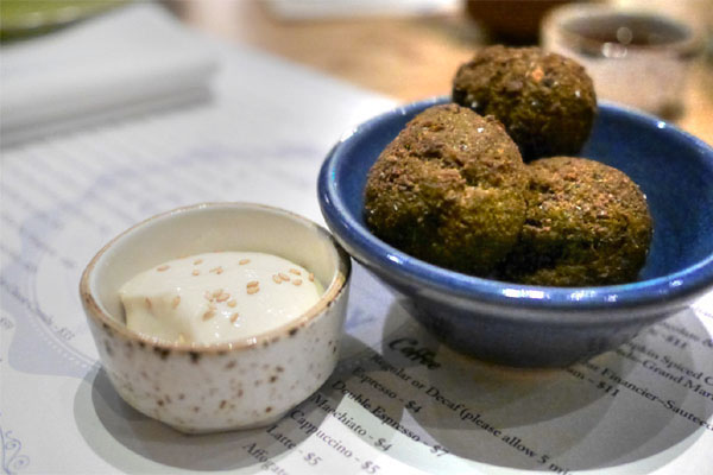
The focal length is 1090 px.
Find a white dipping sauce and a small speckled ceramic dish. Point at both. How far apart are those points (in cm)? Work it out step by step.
White dipping sauce: pixel (216, 297), depth ≈ 28.1 cm
Small speckled ceramic dish: pixel (229, 365), depth ≈ 26.2 cm
Difference across the image ≈ 1.6 cm
Depth difference = 28.1 - 26.2 = 1.9 cm
Distance = √(difference across the image² + depth difference²) = √(1.6² + 1.9²) = 2.5 cm
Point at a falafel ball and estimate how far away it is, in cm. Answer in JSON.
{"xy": [449, 190], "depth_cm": 28.2}
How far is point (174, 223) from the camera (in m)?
0.31
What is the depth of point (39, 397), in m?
0.29
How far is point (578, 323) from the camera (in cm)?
26.2
